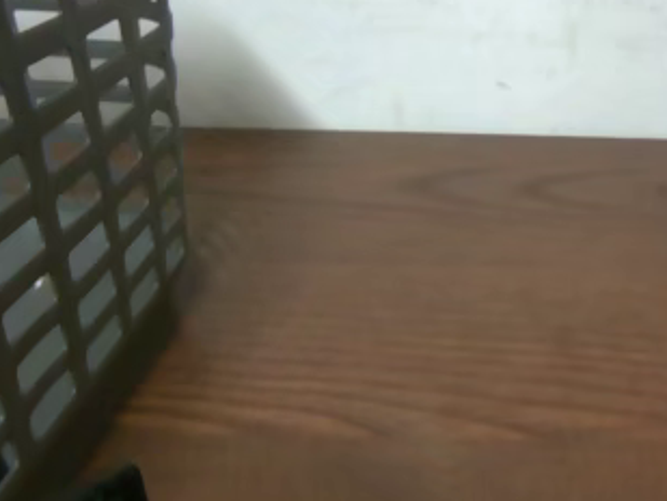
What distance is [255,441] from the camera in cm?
32.6

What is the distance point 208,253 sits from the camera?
46.5 centimetres

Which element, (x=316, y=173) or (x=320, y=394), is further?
(x=316, y=173)

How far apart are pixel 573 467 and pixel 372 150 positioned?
1.137 ft

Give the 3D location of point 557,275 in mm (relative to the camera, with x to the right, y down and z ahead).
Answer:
(137, 15, 412)

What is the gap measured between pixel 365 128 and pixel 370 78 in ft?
0.145

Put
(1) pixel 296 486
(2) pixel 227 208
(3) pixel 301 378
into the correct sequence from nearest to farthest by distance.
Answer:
(1) pixel 296 486
(3) pixel 301 378
(2) pixel 227 208

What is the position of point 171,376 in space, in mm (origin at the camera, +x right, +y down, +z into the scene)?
(-77, 62, 369)

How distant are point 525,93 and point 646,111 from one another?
10.6 centimetres

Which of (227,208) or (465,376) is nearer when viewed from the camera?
(465,376)

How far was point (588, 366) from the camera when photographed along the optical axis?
344 millimetres

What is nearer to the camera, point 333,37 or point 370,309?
point 370,309

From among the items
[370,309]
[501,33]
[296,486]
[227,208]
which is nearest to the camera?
[296,486]

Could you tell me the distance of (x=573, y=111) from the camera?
576 millimetres

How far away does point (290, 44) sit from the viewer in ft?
1.941

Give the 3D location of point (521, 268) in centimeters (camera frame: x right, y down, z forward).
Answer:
(11.6, 1.1, 42.0)

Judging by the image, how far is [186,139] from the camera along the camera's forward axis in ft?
2.027

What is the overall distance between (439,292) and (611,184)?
0.192m

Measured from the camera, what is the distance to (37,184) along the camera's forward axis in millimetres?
269

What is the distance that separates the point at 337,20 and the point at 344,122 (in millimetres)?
86

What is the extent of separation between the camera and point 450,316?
1.277 feet

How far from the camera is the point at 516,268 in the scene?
1.379 feet

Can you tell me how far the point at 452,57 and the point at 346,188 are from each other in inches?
5.92
